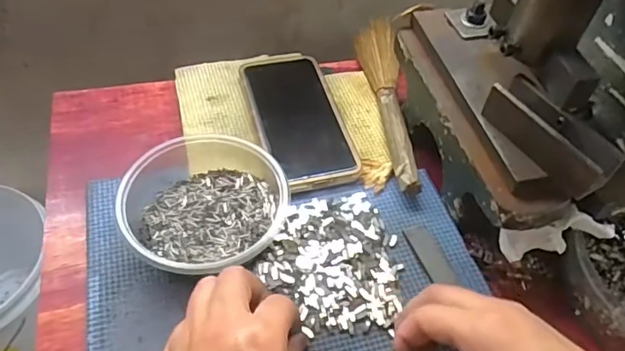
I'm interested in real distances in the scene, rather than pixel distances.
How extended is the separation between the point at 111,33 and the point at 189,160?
0.324 metres

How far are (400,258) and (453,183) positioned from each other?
2.92 inches

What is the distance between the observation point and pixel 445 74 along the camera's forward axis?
410mm

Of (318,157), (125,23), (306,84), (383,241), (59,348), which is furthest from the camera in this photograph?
(125,23)

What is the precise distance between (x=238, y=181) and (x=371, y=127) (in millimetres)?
146

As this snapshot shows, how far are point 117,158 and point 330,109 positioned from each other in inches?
7.53

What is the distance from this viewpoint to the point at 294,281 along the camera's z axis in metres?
0.355

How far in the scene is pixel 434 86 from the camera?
41.3 centimetres

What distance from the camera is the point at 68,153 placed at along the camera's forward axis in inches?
17.27

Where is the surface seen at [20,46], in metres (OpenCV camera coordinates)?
(-0.383, -0.169, 0.676)

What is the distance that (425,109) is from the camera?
1.404 feet

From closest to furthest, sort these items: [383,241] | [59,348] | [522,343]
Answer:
[522,343], [59,348], [383,241]

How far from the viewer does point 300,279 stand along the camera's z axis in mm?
356

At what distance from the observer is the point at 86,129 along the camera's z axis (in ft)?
1.508

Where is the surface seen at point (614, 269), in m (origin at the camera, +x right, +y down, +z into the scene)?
(0.216, 0.067, 0.368)

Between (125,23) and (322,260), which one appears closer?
(322,260)

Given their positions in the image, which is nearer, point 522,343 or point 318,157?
point 522,343

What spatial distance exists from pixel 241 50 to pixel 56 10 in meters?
0.235

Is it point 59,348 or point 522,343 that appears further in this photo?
point 59,348

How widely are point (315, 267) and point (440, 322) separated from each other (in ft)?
0.355

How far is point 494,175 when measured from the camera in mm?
355

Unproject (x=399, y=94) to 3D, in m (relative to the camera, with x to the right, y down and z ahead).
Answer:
(0.082, -0.076, 0.486)

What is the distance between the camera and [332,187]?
425mm
